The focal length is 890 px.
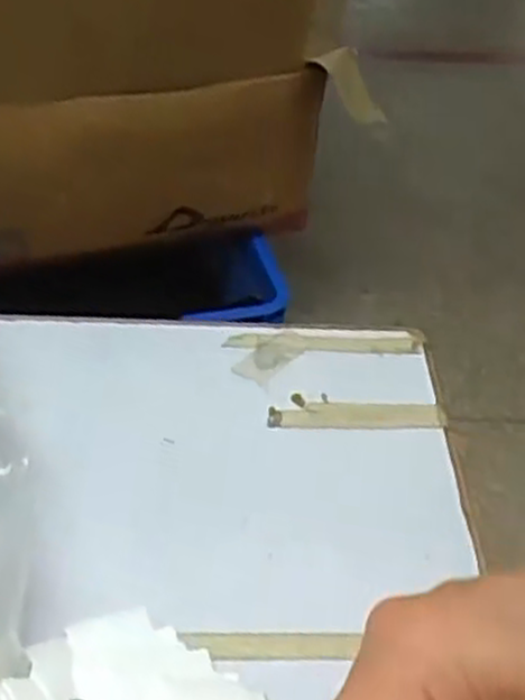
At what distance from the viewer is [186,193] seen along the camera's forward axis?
42.80 inches

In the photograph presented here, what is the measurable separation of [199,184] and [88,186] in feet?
0.444

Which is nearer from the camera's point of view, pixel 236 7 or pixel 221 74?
pixel 236 7

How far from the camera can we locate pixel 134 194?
1.071 meters

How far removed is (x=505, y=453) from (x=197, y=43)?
795 millimetres

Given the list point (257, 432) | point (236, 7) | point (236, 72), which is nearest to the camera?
point (257, 432)

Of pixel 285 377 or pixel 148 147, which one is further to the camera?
pixel 148 147

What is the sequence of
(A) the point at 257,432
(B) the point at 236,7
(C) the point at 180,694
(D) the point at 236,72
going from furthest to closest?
(D) the point at 236,72 → (B) the point at 236,7 → (A) the point at 257,432 → (C) the point at 180,694

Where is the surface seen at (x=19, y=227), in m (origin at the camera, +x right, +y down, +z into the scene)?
(-0.297, -0.151, 1.075)

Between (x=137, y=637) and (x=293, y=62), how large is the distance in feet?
2.955

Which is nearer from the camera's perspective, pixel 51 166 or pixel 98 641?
pixel 98 641

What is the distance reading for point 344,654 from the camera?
31.0 cm

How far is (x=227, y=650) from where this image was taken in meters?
0.308

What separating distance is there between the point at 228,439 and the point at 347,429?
5.1 centimetres

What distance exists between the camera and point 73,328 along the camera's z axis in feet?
1.321

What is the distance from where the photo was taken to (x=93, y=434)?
1.170 ft

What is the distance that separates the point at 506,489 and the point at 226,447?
113.1 cm

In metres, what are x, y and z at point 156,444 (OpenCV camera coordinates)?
(-0.044, 0.039, 0.366)

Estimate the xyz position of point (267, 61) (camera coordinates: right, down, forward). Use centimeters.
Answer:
(0.6, -35.1, 108.4)

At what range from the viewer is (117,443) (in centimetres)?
35.9

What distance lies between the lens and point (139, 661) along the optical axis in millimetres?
292

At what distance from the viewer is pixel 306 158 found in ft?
3.749

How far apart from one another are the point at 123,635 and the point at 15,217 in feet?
2.769
